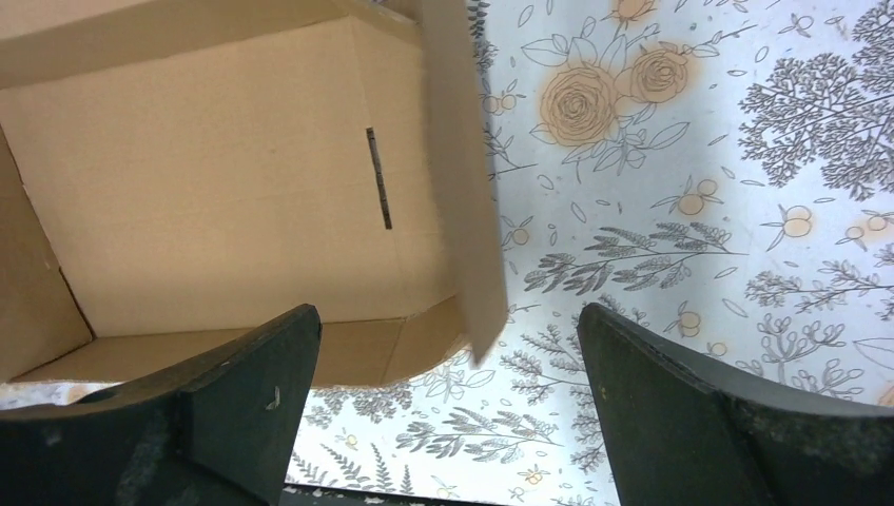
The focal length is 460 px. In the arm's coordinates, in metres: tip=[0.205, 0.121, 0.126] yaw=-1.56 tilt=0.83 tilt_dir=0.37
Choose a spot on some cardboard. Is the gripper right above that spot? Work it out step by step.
Cardboard: pixel (250, 183)
Going straight down, the gripper lands at: (526, 267)
Error right in the image: about -0.166 m
Error up in the image: about 0.050 m
Image right, in the arm's axes = (cos(yaw), sin(yaw)) = (cos(-1.56), sin(-1.56)) = (0.011, -1.000)
Image up, in the arm's axes = (-sin(yaw), cos(yaw)) = (1.000, 0.011)
Move = error right * image right + error up * image up = -0.166 * (0.011, -1.000) + 0.050 * (1.000, 0.011) = (0.048, 0.167) m
Target = tip + move = (0.205, 0.121) + (0.048, 0.167) = (0.253, 0.288) m
Distance to move = sqrt(0.048^2 + 0.167^2) = 0.174 m
Lined up (within 0.02 m)? 0.174 >= 0.02, so no
